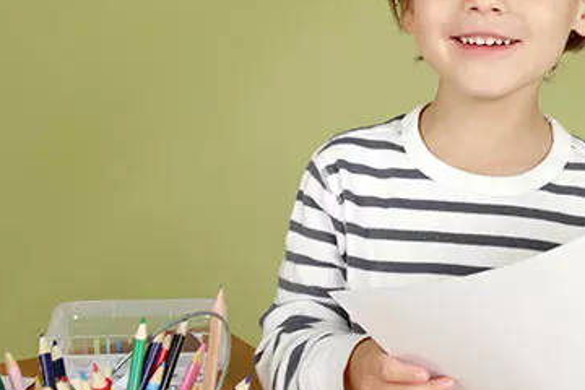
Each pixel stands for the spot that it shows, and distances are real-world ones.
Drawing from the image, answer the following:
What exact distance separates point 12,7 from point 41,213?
0.36m

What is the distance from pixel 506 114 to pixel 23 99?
4.38 ft

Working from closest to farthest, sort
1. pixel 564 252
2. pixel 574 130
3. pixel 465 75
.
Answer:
pixel 564 252 < pixel 465 75 < pixel 574 130

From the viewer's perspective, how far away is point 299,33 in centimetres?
231

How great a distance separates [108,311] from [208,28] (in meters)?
1.10

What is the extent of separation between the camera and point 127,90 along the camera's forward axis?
231 cm

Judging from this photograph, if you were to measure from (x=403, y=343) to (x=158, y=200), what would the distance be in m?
1.51

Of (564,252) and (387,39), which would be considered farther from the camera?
(387,39)

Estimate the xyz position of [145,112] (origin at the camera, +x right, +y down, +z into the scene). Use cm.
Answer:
(-26, -15, 231)

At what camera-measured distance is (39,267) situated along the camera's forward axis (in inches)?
91.6

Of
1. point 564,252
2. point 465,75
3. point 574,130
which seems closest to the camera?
point 564,252

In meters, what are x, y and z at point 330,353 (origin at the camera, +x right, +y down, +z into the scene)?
(0.03, 0.12, 0.99)

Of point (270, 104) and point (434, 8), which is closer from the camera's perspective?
point (434, 8)

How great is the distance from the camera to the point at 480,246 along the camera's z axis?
3.68 feet

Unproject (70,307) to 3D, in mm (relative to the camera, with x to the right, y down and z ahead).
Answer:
(-218, 111, 1281)

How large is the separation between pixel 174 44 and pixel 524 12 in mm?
1301

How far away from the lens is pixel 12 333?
91.6 inches

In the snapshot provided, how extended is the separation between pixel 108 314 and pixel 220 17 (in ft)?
3.64

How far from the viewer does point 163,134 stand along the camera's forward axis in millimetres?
2320

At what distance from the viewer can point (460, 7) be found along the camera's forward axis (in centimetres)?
108

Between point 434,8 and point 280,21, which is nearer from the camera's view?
point 434,8

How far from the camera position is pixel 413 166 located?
1.15 metres

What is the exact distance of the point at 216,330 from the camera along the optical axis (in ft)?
2.43
